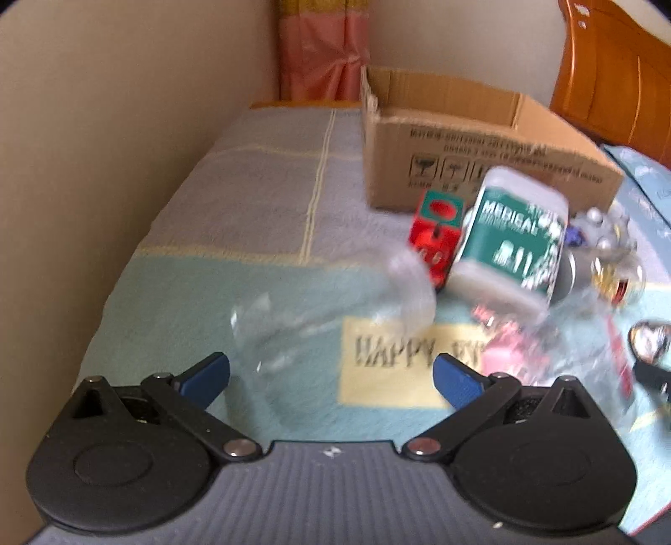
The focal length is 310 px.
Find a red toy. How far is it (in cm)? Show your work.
Location: (436, 234)
Opposite edges: (409, 230), (457, 246)
Span in pixels = √((457 - 409)² + (246 - 230)²) = 51 px
True span ≈ 2.8 cm
Distance from the camera = focal length × true span / span in pixels = 310 × 2.8 / 51 = 17.0 cm
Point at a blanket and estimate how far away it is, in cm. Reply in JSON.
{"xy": [235, 201], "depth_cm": 24.1}
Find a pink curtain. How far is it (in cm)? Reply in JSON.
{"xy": [323, 50], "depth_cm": 60.1}
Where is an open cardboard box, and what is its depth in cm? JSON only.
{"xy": [482, 159], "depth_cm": 19.5}
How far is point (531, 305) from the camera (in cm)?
13.8
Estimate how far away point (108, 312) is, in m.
0.169
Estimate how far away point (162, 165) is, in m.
0.307
